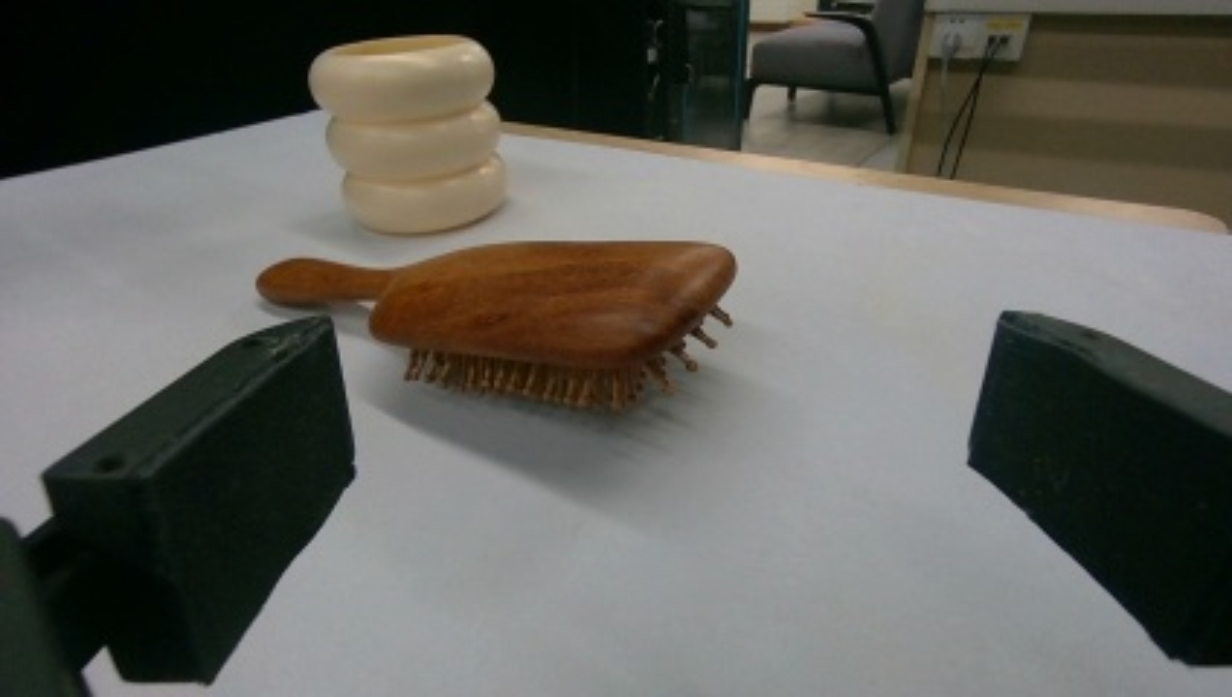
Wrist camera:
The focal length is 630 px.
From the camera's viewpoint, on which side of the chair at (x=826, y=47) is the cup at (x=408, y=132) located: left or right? Left
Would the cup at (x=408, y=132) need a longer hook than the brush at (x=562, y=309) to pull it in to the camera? Yes
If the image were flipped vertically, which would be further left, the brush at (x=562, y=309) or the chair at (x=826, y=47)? The brush
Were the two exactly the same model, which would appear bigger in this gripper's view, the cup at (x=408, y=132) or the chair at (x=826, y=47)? The cup
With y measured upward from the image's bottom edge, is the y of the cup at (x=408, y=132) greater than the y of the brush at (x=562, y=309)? Yes
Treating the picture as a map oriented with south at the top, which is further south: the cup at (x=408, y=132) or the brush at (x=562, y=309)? The cup
